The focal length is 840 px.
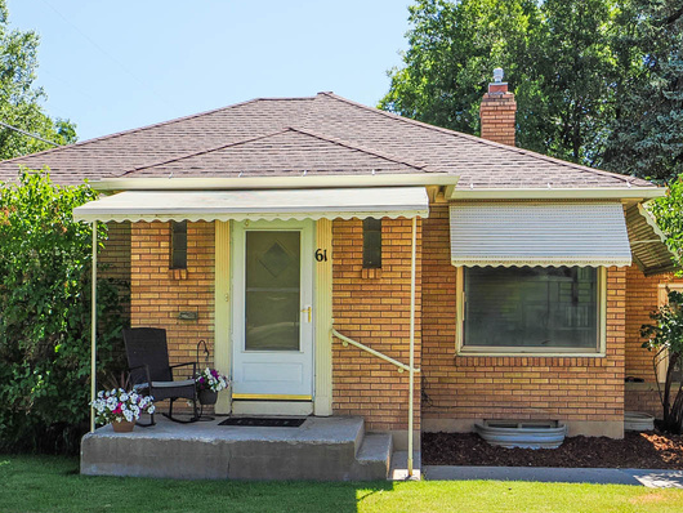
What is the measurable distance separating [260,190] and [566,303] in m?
4.64

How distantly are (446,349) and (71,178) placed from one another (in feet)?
18.9

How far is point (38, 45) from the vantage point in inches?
1675

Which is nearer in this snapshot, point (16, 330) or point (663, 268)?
point (16, 330)

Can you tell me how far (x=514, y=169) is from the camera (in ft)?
38.2

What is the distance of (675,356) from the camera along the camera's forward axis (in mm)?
11553

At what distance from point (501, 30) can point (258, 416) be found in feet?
85.6

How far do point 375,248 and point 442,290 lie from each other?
1.78 m

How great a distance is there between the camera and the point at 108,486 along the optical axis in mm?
7930

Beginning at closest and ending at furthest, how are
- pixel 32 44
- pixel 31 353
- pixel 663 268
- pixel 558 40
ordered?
pixel 31 353 → pixel 663 268 → pixel 558 40 → pixel 32 44

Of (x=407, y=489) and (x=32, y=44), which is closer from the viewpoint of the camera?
(x=407, y=489)

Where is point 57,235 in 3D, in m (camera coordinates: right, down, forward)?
(-3.39, -0.25, 10.00)

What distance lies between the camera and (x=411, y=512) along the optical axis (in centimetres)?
705

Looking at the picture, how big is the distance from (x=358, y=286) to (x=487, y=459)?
256 centimetres

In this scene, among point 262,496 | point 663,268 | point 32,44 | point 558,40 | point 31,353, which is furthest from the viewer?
point 32,44

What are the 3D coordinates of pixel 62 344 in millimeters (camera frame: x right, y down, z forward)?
(-3237, 1029, 9646)

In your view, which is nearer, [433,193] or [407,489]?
[407,489]

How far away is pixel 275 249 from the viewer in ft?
33.2

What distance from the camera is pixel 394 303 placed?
32.9 ft

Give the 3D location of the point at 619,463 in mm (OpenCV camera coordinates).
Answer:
(3291, 2456, 9863)

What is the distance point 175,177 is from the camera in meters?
9.69

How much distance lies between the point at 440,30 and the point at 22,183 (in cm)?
2882

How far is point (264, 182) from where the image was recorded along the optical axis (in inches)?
375
